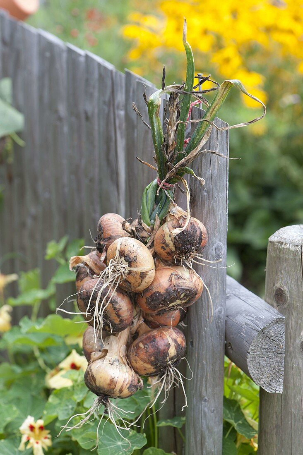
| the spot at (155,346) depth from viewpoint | 71.0 centimeters |
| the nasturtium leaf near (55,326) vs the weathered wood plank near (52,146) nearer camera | the nasturtium leaf |
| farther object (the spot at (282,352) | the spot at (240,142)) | the spot at (240,142) |
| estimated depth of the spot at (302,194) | 169.3 centimeters |
